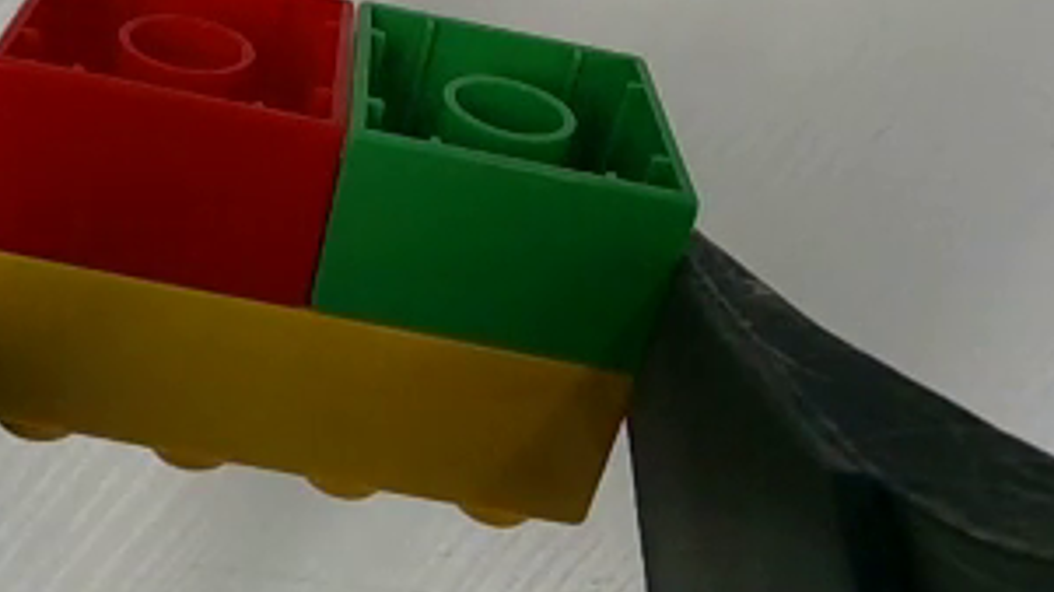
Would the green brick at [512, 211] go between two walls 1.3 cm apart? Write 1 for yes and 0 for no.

0

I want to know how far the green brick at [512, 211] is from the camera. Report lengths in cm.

~11.9 cm

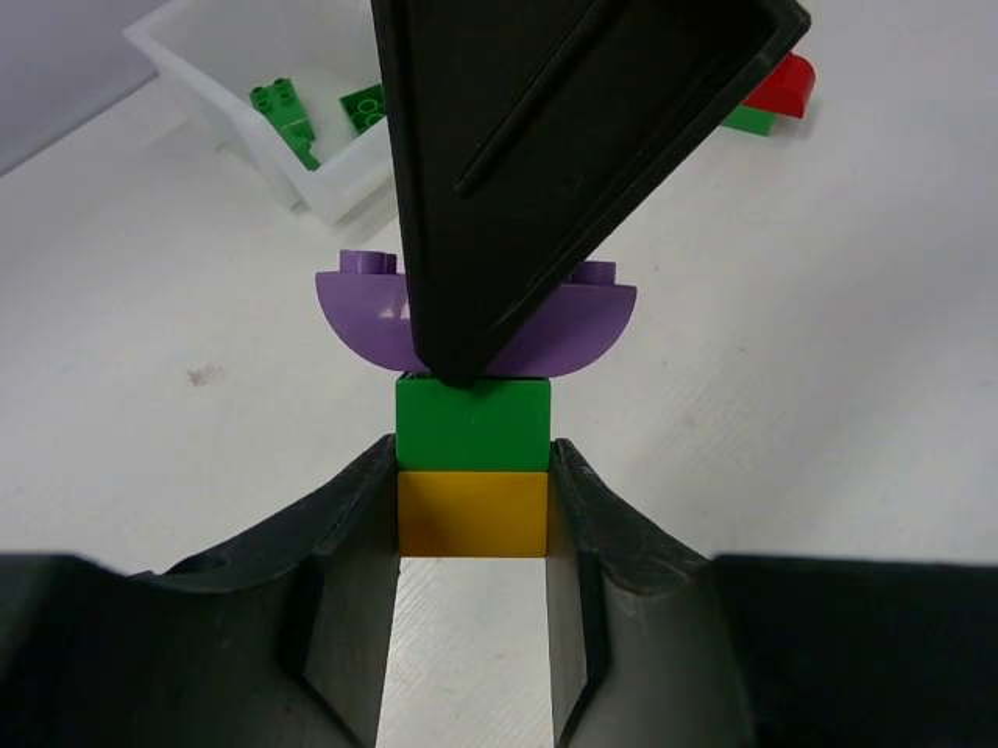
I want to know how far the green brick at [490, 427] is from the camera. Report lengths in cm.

~12.4 cm

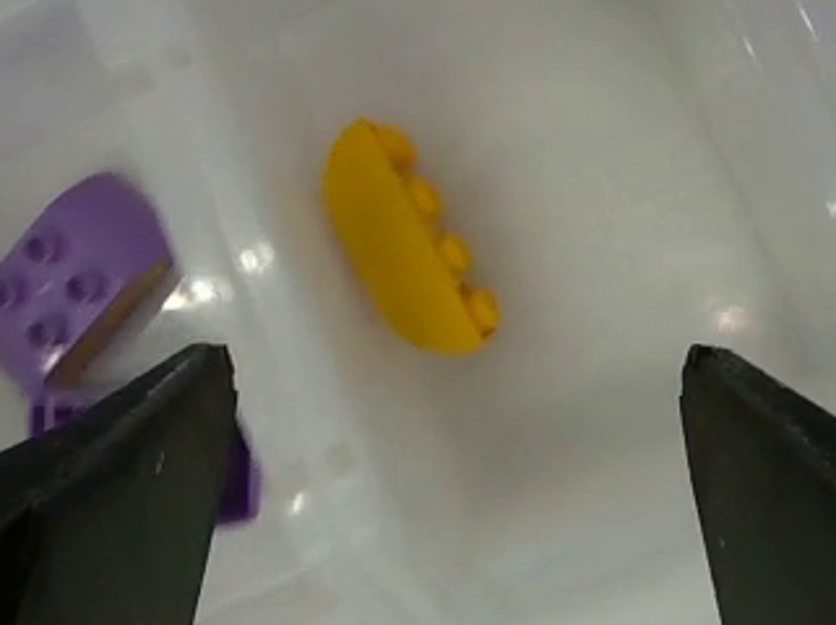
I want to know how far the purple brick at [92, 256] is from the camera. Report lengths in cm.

~27.2 cm

